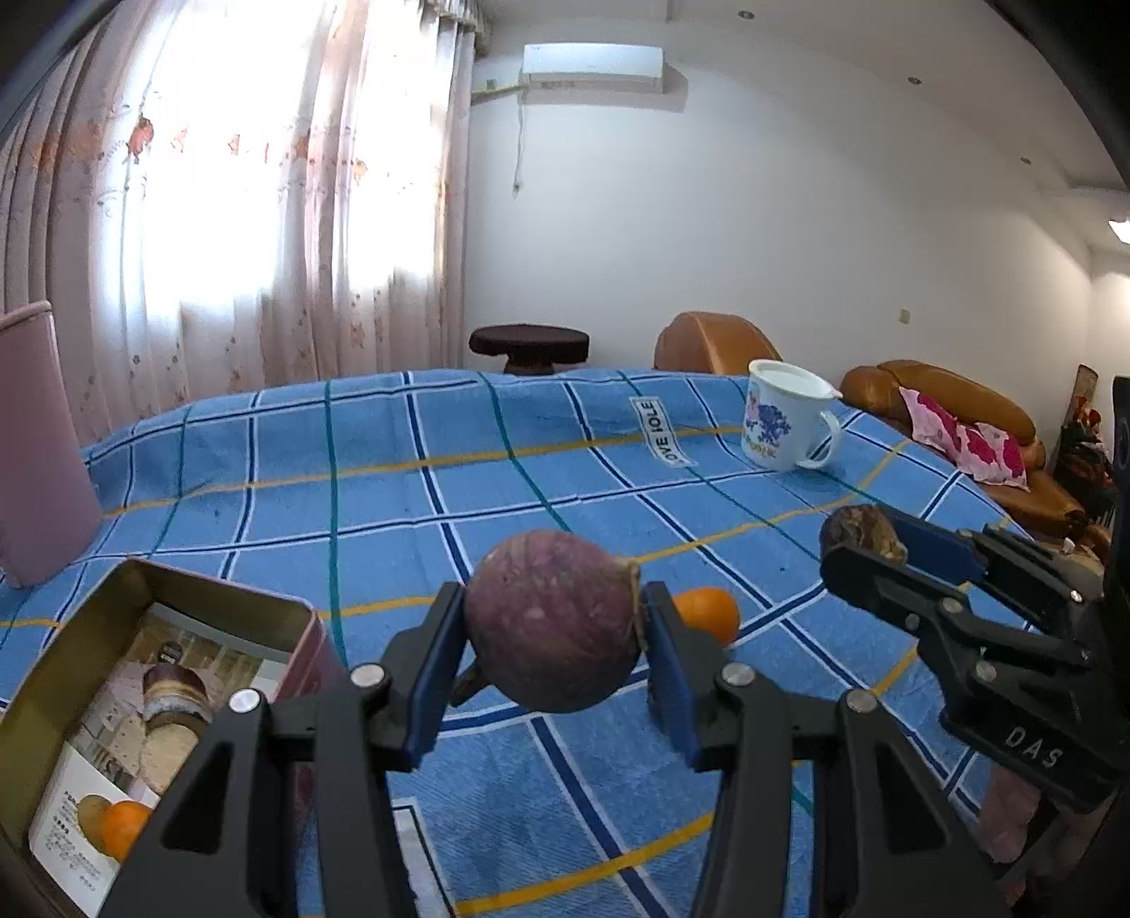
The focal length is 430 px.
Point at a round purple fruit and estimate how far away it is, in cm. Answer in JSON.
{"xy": [553, 620], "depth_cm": 9.2}
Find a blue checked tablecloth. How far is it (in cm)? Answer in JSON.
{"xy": [396, 495], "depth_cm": 31.3}
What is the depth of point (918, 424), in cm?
166.8
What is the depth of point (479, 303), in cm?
241.0
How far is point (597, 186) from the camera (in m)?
2.017
